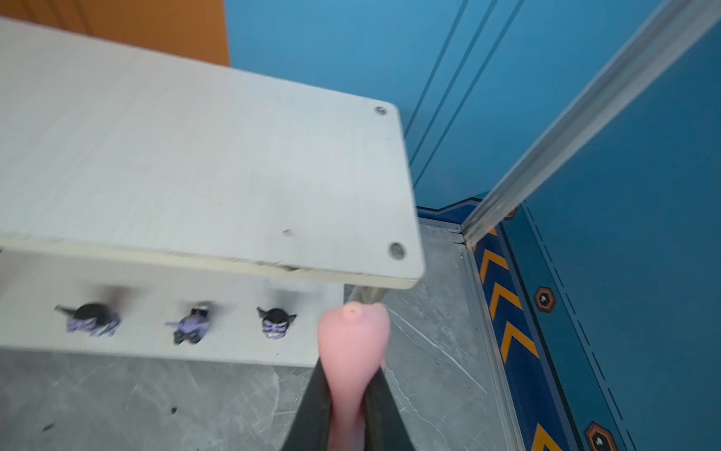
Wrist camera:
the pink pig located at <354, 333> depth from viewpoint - 8.8cm.
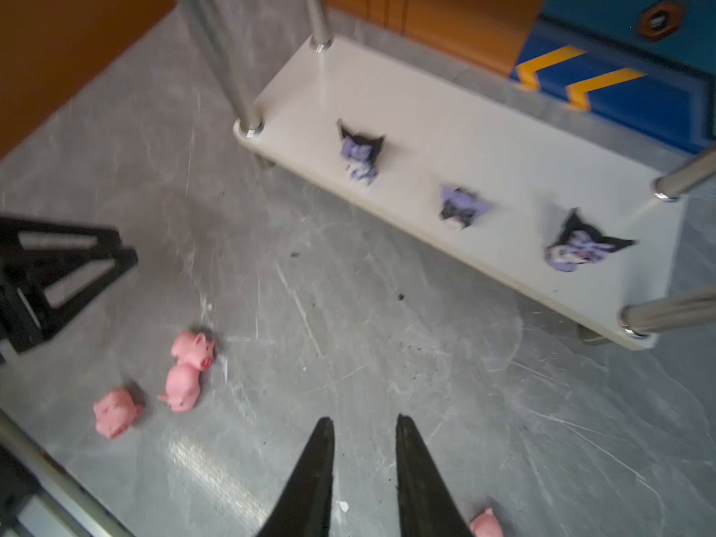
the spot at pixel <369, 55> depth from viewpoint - 40.4cm.
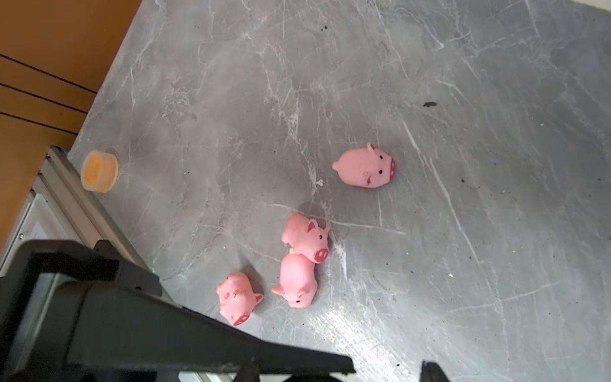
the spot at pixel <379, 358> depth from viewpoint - 25.8cm.
